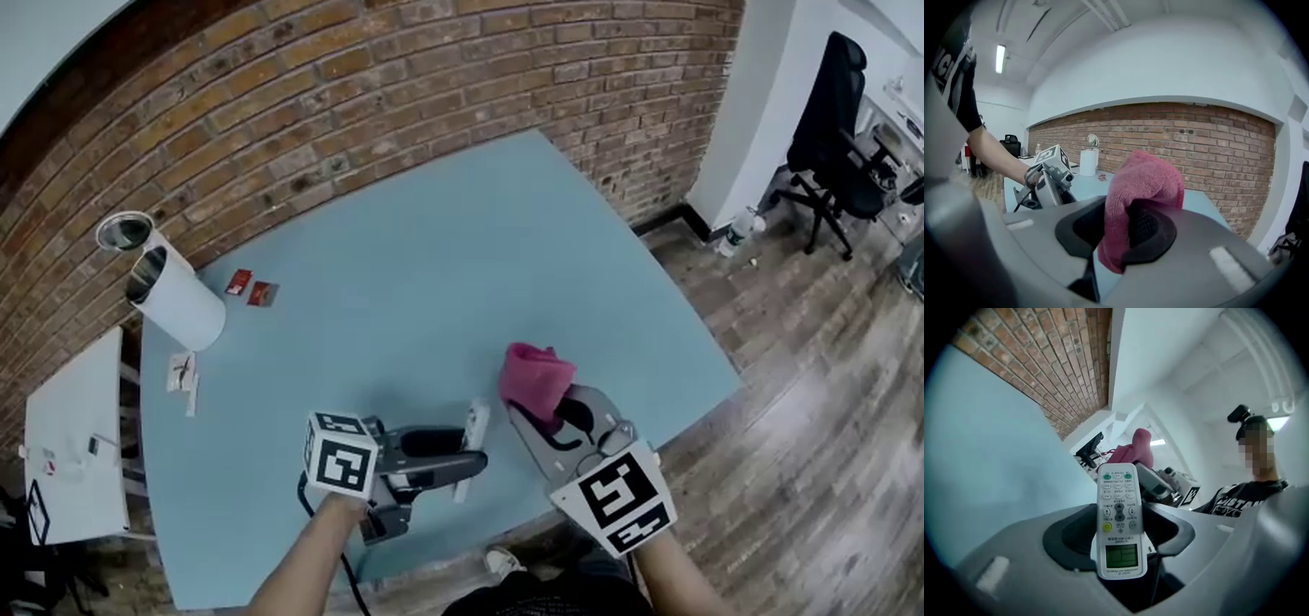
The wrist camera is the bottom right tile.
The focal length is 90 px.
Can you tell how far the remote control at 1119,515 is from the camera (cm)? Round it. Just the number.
9
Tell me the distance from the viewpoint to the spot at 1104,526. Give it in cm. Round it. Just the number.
9
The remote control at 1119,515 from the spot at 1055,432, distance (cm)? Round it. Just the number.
62
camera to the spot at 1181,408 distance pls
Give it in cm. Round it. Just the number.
163
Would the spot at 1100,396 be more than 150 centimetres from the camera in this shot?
no
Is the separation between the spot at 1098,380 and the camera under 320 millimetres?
no
